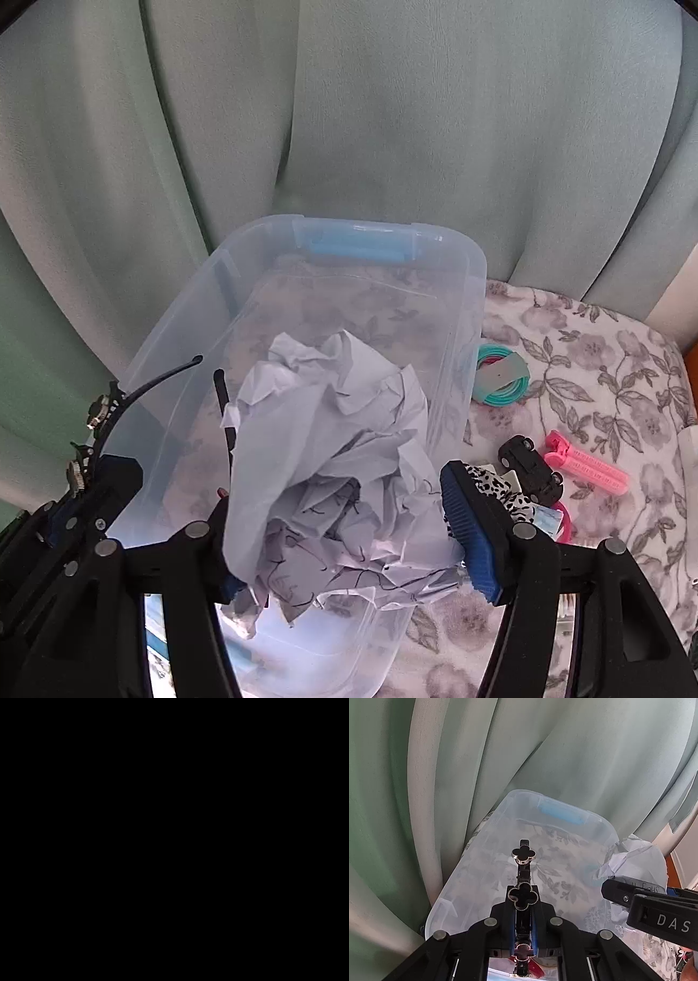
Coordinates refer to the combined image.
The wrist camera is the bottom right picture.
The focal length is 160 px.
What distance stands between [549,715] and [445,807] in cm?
29.5

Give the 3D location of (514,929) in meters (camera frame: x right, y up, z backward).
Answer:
(-0.004, -0.046, -0.075)

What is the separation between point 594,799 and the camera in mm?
396

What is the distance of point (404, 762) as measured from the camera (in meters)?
0.178

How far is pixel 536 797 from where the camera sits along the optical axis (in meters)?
0.301

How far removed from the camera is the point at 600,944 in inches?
2.25

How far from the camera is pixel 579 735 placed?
0.276 m

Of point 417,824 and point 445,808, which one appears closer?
point 417,824

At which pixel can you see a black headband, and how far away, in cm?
[523, 895], 9.5 cm

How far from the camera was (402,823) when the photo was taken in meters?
0.246

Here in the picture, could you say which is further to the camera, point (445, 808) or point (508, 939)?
point (445, 808)

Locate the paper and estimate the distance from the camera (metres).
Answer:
(635, 857), 0.117 metres

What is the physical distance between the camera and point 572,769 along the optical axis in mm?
340

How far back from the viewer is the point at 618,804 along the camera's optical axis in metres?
0.383

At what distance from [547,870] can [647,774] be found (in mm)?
355

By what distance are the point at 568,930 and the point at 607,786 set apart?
1.315 feet

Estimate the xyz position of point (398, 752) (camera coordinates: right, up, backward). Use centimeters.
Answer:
(-17.3, 12.7, -15.3)

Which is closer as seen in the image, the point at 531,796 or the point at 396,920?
the point at 396,920

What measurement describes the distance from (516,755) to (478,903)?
0.317 metres
